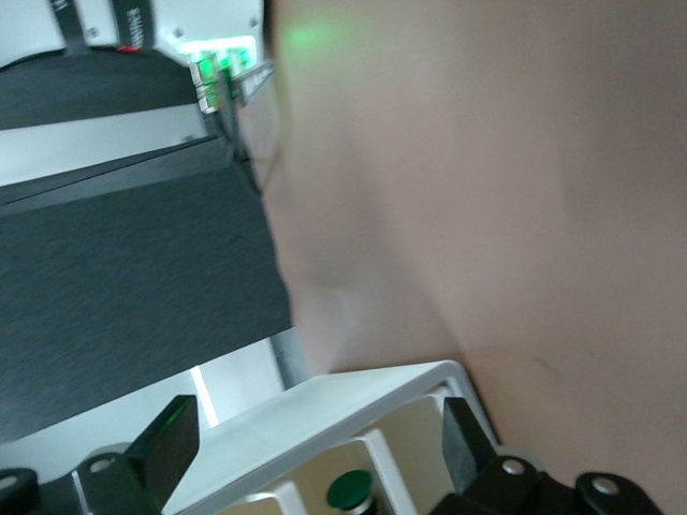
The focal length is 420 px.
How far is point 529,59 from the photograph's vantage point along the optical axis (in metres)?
0.20

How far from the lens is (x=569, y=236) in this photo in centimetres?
20.9

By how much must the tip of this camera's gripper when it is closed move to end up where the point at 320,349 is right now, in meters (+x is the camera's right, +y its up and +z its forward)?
(-0.030, -0.070, 0.470)

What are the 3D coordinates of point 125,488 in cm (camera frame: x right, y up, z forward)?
(-4.9, -5.0, 9.2)

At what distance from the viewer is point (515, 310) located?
10.12 inches

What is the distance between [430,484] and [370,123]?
0.29 m

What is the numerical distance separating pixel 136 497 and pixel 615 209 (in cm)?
20.4

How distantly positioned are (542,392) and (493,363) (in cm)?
4.0

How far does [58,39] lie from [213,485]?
40.0cm

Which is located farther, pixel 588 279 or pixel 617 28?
pixel 588 279

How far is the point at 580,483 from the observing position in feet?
0.32

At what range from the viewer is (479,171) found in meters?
0.25

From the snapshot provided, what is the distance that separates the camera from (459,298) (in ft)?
0.99

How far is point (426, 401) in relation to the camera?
0.32m

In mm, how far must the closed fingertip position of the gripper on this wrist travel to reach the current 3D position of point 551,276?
147

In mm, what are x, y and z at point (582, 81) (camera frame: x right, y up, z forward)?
(103, 79, 180)

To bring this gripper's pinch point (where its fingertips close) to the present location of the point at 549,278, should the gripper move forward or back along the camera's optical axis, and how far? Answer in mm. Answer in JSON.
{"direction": "forward", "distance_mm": 63}

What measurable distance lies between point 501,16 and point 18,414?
2927 mm

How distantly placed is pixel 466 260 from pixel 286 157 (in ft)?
1.01

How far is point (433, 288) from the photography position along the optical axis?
32.7 cm

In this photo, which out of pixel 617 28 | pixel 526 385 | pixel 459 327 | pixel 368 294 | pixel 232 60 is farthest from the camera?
pixel 232 60

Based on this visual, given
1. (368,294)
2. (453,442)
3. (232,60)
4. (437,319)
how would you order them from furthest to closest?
1. (232,60)
2. (368,294)
3. (437,319)
4. (453,442)

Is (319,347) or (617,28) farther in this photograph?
(319,347)

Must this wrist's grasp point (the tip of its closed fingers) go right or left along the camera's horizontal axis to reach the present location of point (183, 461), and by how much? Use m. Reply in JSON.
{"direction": "left", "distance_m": 0.044}

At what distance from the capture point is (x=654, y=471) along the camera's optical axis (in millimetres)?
206

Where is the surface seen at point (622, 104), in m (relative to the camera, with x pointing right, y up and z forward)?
(0.113, 0.065, 0.169)

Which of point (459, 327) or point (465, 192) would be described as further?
point (459, 327)
